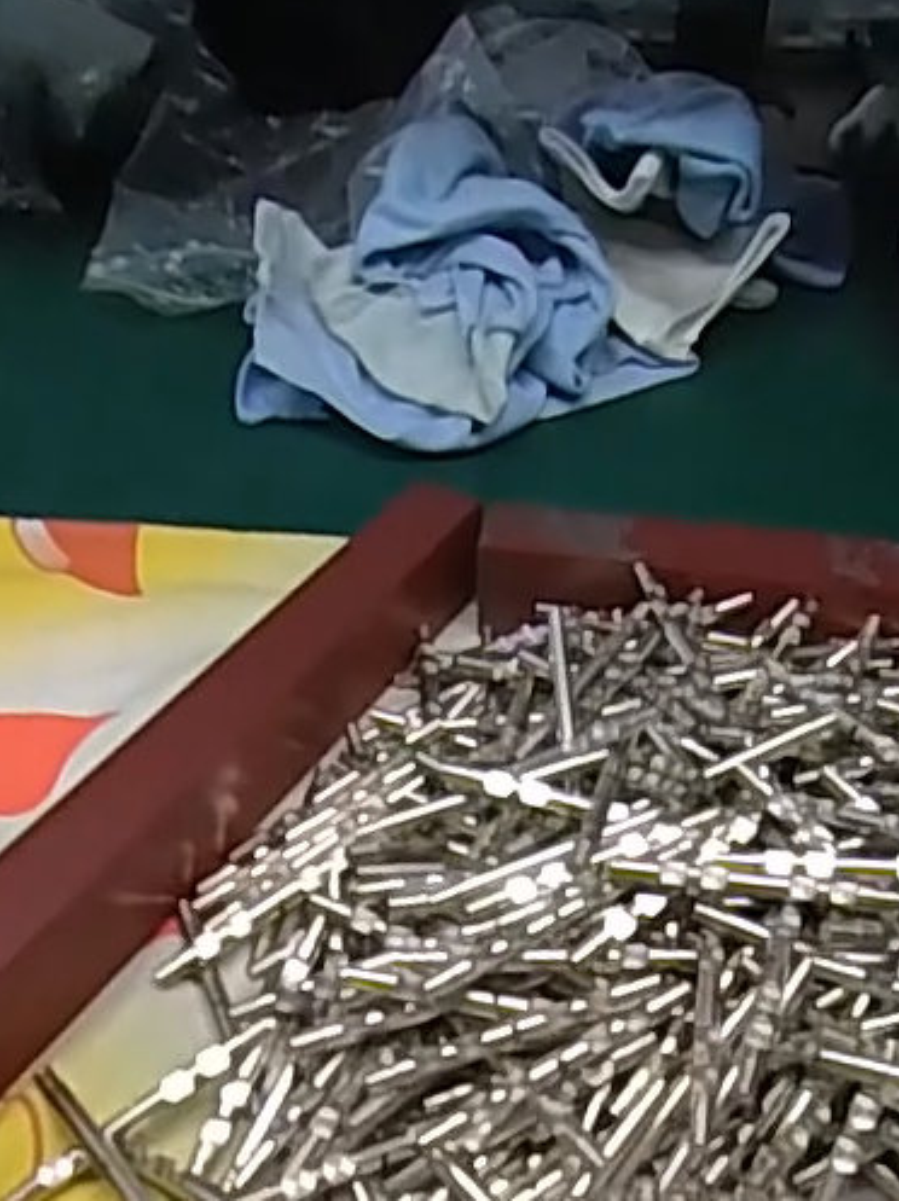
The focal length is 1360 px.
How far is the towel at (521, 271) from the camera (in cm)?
56.1
